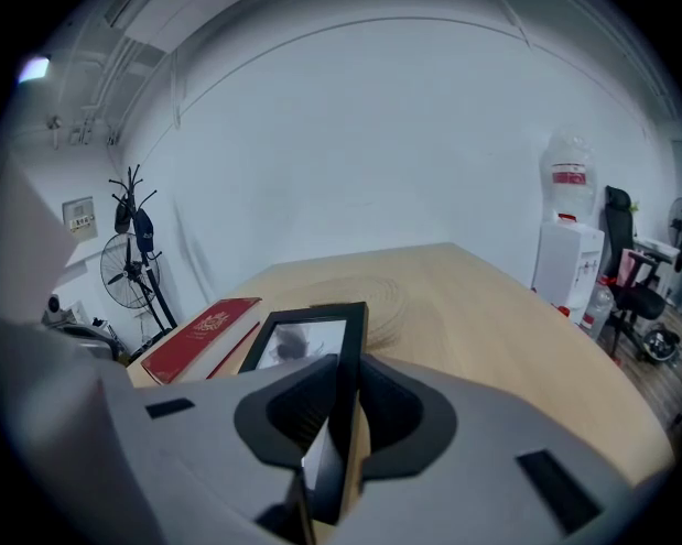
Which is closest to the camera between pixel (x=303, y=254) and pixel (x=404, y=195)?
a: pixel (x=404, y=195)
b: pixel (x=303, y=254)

a

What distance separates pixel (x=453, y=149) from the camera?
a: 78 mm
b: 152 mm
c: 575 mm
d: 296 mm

c

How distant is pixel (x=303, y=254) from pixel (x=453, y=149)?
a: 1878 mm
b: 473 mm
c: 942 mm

c

